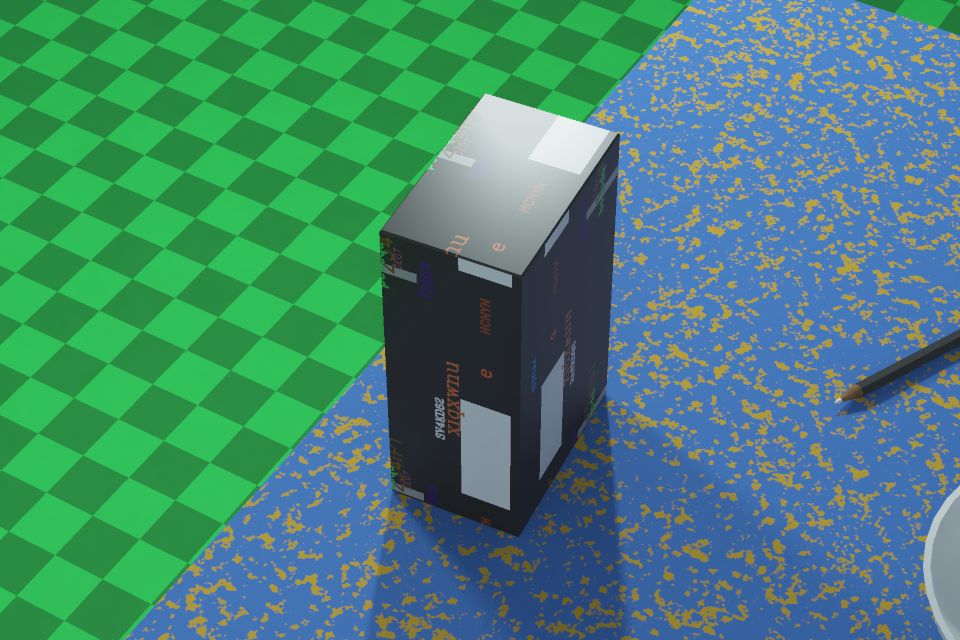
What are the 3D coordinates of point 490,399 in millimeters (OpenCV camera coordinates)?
(4, 33, 911)

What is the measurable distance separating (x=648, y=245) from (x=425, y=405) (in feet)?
0.695

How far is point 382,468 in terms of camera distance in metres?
0.995

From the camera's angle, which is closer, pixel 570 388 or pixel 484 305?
pixel 484 305

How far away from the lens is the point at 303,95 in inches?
85.27

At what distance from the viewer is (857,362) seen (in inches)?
41.00

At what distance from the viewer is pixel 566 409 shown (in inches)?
38.27

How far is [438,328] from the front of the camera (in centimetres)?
89.6

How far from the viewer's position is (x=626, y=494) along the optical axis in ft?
3.226

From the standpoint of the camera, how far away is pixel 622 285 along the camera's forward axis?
1.080 meters

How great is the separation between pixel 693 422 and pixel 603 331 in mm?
66

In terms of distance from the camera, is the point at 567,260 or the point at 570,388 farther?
the point at 570,388

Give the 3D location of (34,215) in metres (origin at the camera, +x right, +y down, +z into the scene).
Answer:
(-0.415, -0.097, 2.041)

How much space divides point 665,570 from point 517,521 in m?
0.068

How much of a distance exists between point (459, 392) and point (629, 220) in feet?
0.749

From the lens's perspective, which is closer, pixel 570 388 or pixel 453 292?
pixel 453 292

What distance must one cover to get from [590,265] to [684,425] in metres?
0.115

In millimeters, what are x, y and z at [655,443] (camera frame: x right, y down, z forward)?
(80, 57, 1005)

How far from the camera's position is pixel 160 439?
184.1cm

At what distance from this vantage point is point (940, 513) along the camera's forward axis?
3.002 ft

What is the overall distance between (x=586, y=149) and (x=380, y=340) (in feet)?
3.370
